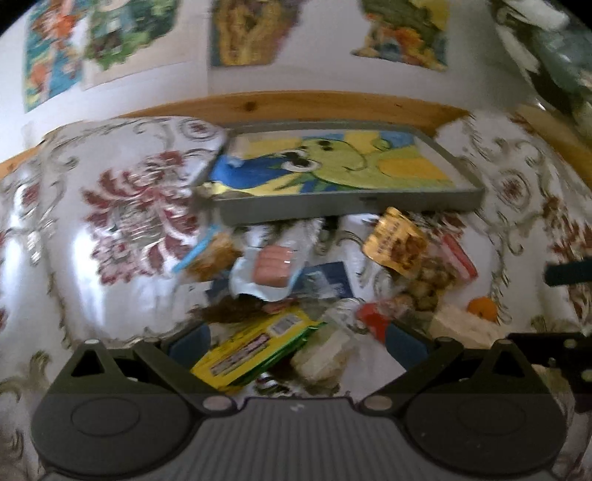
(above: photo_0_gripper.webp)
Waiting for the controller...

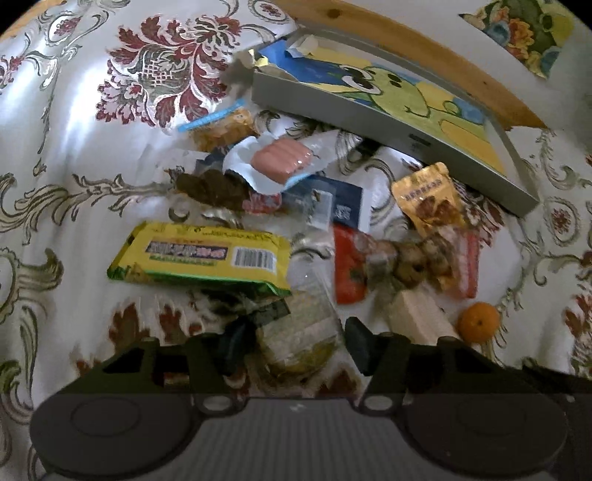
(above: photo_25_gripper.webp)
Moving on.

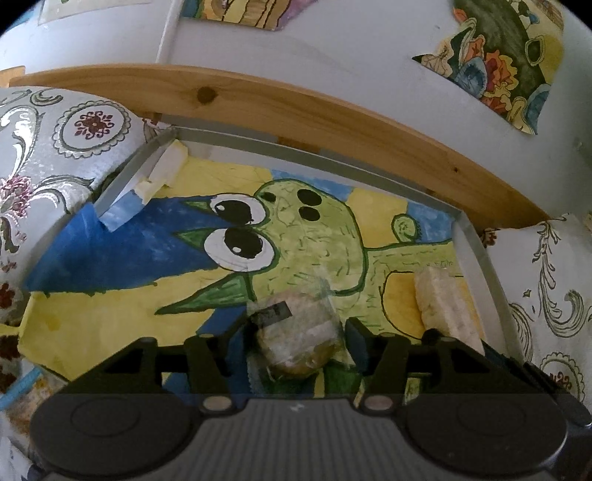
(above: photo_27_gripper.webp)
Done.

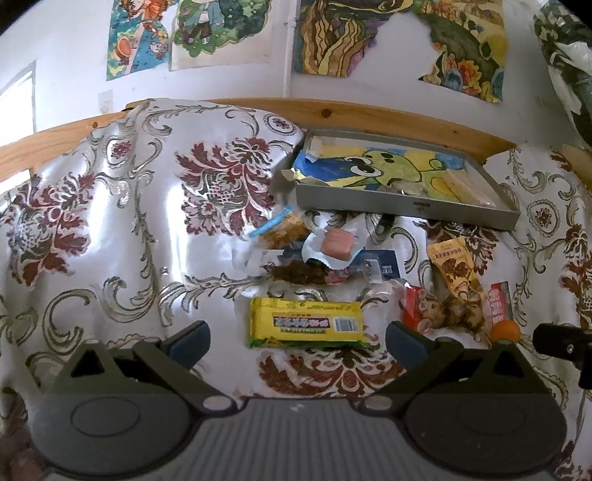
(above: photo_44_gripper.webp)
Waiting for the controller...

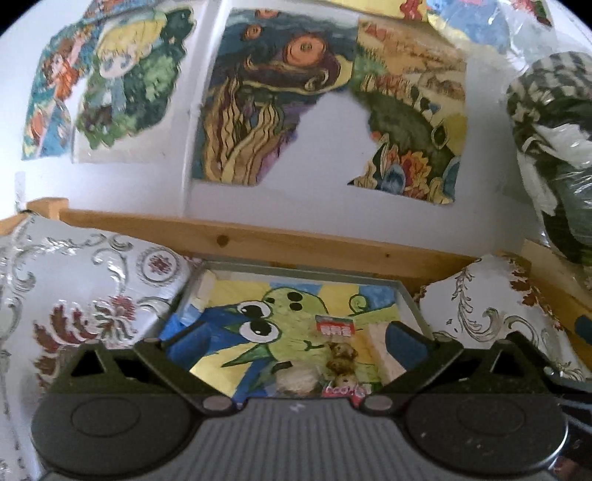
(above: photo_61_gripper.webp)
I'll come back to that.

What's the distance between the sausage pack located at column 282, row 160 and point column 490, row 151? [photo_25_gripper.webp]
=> 34.7 cm
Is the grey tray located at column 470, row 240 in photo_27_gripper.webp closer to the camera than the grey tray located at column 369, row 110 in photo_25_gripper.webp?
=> no
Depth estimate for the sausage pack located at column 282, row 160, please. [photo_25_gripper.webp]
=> 18.9 cm
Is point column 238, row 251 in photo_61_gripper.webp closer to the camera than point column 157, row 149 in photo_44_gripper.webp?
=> no
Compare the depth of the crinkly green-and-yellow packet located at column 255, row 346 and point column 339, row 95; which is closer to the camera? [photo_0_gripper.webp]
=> the crinkly green-and-yellow packet located at column 255, row 346
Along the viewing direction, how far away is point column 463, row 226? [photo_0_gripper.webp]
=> 29.9 cm
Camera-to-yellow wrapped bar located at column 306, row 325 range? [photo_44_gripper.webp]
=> 24.2 cm
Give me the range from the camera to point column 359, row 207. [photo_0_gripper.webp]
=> 30.3 cm
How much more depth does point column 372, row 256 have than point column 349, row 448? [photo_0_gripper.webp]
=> 22.8 cm
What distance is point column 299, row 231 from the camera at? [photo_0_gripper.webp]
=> 30.6 cm
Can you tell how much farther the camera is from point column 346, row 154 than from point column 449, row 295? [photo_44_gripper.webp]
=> 22.9 cm
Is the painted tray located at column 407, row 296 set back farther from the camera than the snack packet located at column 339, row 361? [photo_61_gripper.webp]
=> yes
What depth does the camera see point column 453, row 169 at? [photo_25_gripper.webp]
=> 24.1 cm
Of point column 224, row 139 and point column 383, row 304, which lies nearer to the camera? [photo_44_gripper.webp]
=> point column 383, row 304
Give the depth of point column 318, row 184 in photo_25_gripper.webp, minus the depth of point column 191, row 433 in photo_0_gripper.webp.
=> 15.2 cm
